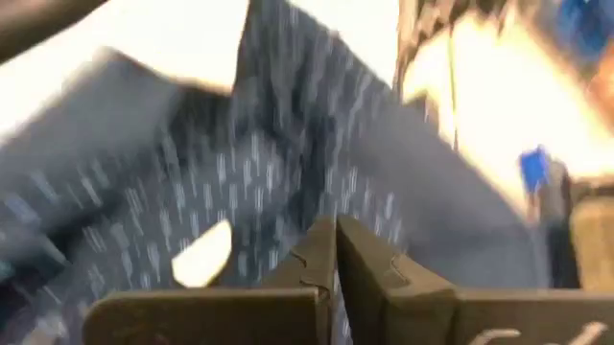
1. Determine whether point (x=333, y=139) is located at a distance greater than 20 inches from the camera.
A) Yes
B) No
B
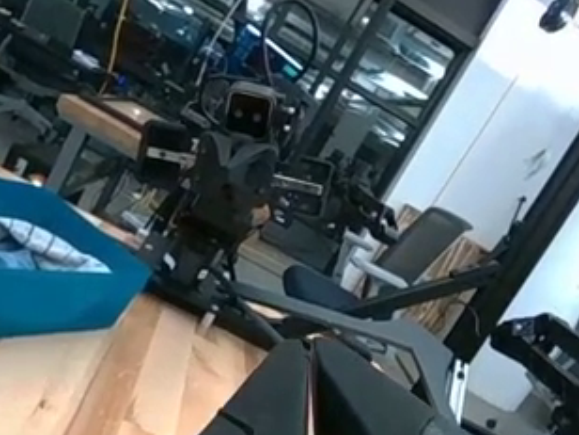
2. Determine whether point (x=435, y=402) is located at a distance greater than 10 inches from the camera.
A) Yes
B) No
A
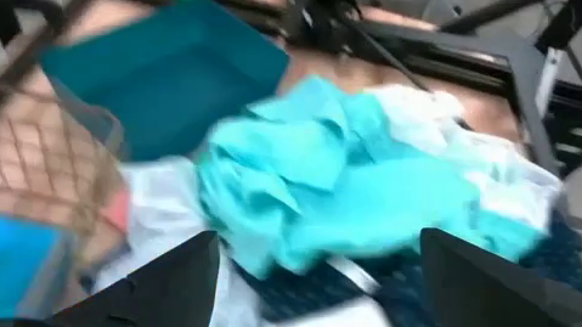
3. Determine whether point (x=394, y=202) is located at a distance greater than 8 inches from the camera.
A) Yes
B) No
A
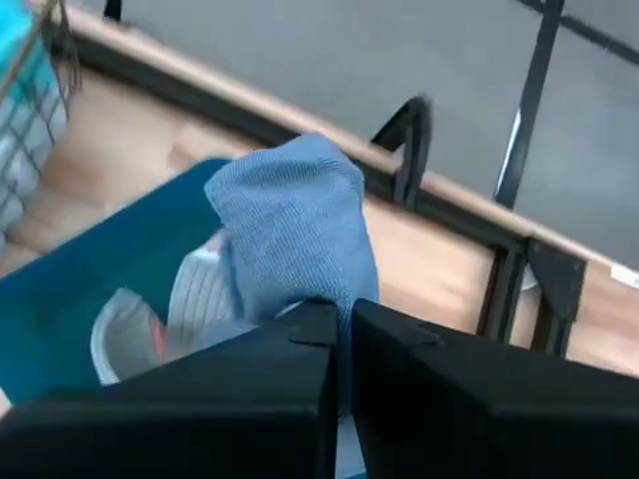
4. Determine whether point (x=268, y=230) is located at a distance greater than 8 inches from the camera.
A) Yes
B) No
B
